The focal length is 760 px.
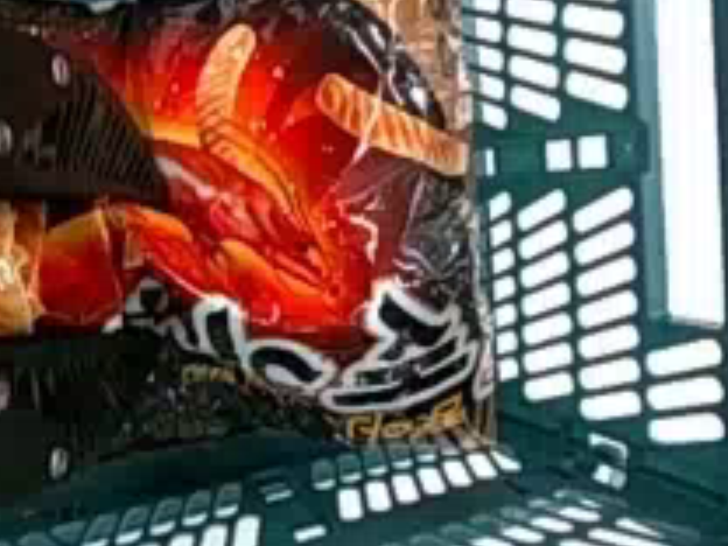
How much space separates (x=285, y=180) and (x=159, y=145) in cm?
3.2

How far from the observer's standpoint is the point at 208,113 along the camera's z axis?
0.190m

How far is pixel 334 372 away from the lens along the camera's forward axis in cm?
21.0

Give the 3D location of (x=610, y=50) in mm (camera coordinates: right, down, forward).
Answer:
(69, -62, 207)

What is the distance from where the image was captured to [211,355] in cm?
20.3

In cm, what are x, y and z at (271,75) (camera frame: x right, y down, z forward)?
(-2.3, -4.9, 18.9)

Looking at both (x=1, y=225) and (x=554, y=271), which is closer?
(x=1, y=225)

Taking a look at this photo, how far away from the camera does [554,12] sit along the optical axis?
0.223 metres

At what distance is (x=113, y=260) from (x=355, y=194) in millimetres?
62

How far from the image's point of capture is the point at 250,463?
258 mm

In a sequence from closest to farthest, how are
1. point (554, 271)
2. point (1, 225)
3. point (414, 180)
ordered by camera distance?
1. point (1, 225)
2. point (414, 180)
3. point (554, 271)

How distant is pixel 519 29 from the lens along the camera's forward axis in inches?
9.36

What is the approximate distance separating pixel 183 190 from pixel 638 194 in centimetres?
12.2

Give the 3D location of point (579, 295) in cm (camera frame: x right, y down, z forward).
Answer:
(6.6, 0.7, 23.0)

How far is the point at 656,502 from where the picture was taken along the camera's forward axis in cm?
19.4

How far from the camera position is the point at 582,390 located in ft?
0.755

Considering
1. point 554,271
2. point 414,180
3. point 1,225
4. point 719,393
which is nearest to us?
point 1,225

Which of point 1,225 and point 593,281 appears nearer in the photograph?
point 1,225

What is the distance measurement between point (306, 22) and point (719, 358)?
13.1cm

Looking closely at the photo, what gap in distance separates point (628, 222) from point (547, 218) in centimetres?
3.2

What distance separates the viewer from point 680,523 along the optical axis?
0.182 meters

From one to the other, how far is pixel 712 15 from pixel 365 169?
0.088 metres
